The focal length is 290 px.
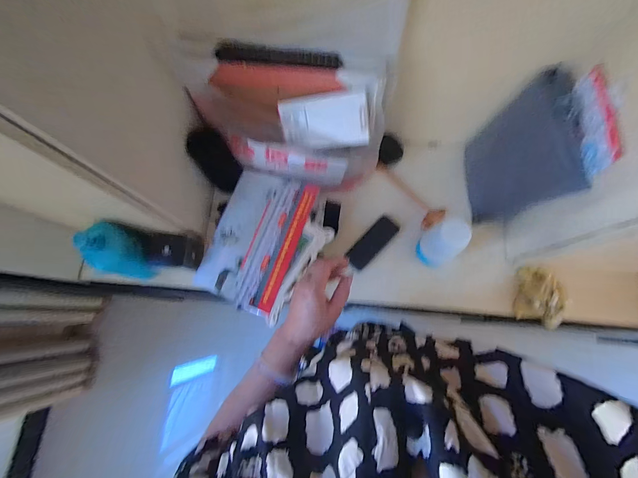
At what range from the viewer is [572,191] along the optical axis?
20.30 inches

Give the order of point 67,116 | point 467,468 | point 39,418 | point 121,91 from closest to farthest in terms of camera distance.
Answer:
point 467,468
point 67,116
point 121,91
point 39,418

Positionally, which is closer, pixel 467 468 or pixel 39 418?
pixel 467 468

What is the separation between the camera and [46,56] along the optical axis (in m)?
0.360

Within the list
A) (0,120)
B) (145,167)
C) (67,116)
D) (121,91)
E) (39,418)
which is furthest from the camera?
(39,418)

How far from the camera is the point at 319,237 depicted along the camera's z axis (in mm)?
625

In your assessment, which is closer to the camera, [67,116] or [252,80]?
[67,116]

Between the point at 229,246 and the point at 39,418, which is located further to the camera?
the point at 39,418

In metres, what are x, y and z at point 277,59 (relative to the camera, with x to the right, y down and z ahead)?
(-0.079, -0.338, 0.549)

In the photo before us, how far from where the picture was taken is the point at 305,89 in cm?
57.9

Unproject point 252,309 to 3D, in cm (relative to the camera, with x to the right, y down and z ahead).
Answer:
(-13.8, 14.7, 60.8)

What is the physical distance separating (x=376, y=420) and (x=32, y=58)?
52.2 centimetres

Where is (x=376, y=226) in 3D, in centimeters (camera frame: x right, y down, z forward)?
(14.1, -3.0, 71.4)

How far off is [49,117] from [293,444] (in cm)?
46.0

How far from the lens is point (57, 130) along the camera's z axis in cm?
37.4

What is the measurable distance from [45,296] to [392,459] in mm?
1008

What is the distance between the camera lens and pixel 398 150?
2.534 ft

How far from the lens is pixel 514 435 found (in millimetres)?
169

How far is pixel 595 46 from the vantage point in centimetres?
47.5

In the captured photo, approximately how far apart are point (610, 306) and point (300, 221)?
70.8cm

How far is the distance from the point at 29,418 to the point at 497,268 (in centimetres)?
171.0

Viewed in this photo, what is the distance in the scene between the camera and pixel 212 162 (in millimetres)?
751

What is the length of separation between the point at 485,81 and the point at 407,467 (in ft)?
2.493
